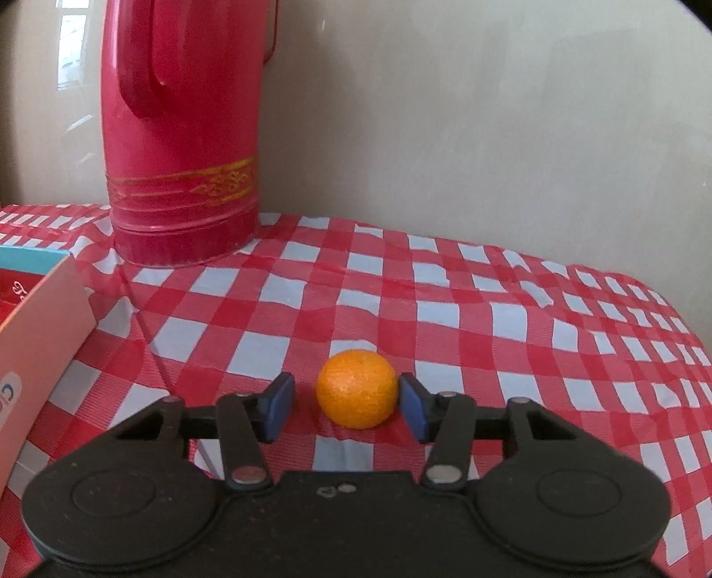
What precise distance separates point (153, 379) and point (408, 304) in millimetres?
176

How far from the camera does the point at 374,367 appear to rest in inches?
5.88

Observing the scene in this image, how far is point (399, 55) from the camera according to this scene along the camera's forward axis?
26.0cm

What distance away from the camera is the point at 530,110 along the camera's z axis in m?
0.271

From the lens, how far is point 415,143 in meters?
0.313

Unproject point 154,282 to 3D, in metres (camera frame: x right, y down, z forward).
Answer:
(-0.152, -0.016, 0.227)

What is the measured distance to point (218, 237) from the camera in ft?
0.840

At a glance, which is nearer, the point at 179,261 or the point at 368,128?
the point at 179,261

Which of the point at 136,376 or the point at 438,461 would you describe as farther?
the point at 136,376

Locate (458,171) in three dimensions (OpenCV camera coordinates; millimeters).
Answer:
(119, -141, 324)

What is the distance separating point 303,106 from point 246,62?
0.111m

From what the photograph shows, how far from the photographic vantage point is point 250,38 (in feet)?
0.605

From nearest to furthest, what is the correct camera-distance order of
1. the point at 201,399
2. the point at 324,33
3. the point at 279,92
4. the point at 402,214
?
1. the point at 201,399
2. the point at 324,33
3. the point at 279,92
4. the point at 402,214

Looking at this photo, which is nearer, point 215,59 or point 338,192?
point 215,59

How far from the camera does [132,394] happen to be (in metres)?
0.149

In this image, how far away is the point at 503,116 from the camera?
0.281 m

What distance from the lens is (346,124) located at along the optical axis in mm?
309

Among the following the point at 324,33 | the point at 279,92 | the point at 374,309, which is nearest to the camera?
the point at 374,309

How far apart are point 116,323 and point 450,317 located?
9.23 inches

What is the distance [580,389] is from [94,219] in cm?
50.0

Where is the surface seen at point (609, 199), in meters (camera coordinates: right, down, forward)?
(0.331, -0.130, 0.307)

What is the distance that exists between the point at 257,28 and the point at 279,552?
29.7 cm

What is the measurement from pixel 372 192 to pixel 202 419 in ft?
1.026
